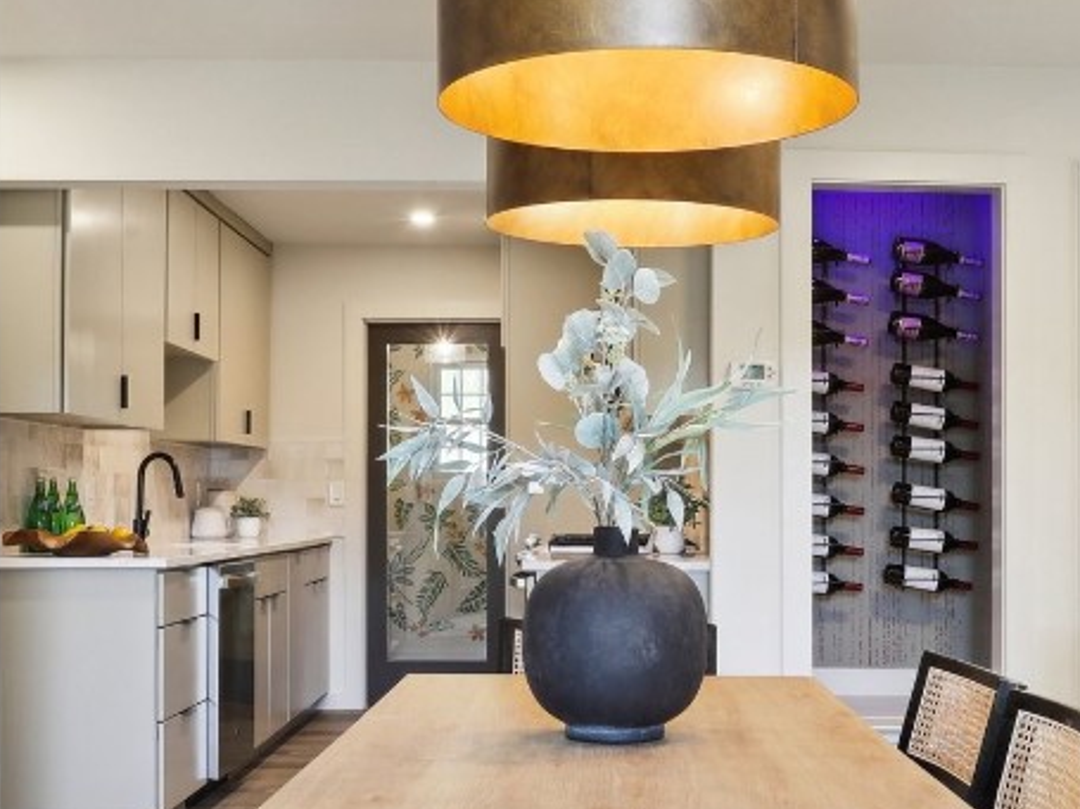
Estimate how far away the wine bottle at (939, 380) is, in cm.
607.0
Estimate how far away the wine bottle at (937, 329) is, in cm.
610.9
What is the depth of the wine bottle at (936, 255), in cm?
611.3
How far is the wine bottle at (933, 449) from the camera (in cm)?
608.2
